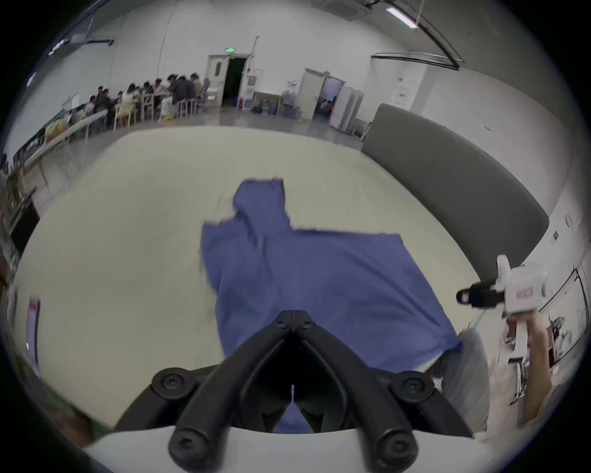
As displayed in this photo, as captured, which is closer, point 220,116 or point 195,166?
point 195,166

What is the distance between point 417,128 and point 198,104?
18.619 ft

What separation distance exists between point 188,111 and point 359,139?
20.079 feet

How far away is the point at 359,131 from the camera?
6523 mm

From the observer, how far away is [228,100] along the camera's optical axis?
17.371 feet

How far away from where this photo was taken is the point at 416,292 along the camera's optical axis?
0.37 meters

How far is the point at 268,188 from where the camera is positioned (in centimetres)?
52.4

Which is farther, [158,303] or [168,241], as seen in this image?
[168,241]

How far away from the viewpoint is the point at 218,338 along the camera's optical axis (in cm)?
22.4

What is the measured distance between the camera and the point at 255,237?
0.37m

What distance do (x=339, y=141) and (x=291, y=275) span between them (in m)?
5.26

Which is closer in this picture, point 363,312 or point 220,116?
point 363,312

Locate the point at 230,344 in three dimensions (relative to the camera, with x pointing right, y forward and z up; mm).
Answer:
(-99, 222, -162)

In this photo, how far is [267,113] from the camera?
516.1cm

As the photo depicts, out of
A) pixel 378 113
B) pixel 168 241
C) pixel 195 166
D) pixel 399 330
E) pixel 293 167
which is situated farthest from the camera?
pixel 378 113

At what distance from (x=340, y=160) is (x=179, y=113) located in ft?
15.86

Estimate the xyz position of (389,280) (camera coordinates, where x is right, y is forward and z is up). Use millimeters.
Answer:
(224, 373, -103)

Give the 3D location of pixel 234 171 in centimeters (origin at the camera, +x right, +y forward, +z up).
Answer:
(-22.2, 58.0, 24.0)

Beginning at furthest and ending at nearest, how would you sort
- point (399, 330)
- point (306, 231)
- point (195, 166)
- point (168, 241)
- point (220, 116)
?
point (220, 116)
point (195, 166)
point (306, 231)
point (168, 241)
point (399, 330)

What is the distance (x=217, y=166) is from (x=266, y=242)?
0.42 metres

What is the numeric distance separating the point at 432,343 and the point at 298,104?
768.9 cm

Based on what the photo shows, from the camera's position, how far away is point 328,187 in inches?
25.78

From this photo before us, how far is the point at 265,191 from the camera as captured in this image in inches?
19.89
